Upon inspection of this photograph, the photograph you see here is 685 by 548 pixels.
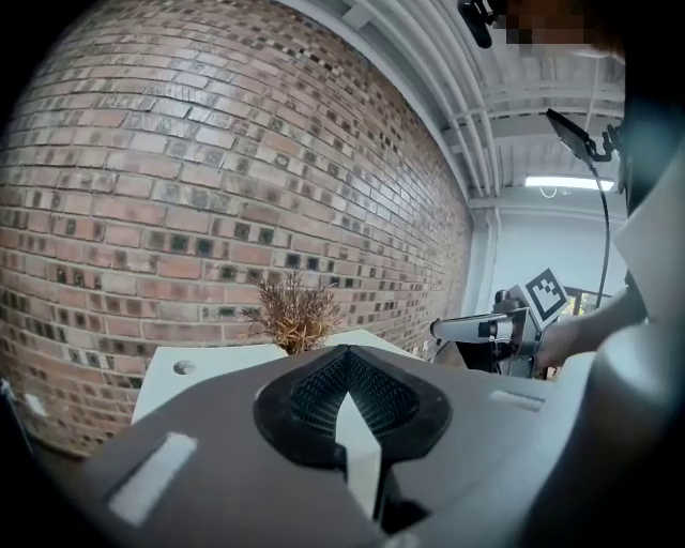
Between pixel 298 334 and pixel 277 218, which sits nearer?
pixel 298 334

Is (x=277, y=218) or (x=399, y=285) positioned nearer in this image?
(x=277, y=218)

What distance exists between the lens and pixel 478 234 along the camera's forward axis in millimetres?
2548

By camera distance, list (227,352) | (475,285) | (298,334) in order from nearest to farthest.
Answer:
(298,334) < (227,352) < (475,285)

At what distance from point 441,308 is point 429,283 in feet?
2.099

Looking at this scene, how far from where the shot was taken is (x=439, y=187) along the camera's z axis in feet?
4.053

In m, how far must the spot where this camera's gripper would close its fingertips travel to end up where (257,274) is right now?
0.424

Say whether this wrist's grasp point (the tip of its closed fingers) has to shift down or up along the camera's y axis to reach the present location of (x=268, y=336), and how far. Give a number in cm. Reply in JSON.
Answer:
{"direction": "down", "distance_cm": 16.4}

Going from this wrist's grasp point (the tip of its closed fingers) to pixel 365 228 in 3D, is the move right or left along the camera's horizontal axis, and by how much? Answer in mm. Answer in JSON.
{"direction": "right", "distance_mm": 91}

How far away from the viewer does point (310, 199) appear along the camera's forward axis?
516 mm

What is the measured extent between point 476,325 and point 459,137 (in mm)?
1920

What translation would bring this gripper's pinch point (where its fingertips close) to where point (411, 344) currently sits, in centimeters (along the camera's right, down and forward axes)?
(56.8, 56.9, 112.7)

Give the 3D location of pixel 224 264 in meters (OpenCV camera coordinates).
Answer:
(-0.321, -0.015, 0.379)

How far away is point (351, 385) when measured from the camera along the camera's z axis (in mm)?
94

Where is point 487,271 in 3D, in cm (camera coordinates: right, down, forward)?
(246.9, 1.3, 222.8)

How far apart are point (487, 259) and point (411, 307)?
2342 millimetres

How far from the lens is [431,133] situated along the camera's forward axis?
1.081 metres

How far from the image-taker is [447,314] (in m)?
1.927

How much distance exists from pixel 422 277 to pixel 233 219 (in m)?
1.208

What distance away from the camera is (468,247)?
2.364 m

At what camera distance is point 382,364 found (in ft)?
0.249

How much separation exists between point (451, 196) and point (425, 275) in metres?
1.046

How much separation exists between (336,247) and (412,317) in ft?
2.908

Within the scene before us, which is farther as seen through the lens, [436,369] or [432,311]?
[432,311]

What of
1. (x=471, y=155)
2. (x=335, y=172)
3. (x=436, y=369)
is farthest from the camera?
(x=471, y=155)

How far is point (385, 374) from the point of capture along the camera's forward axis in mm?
68

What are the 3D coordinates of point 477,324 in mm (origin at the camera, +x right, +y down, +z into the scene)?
(170, 69, 163)
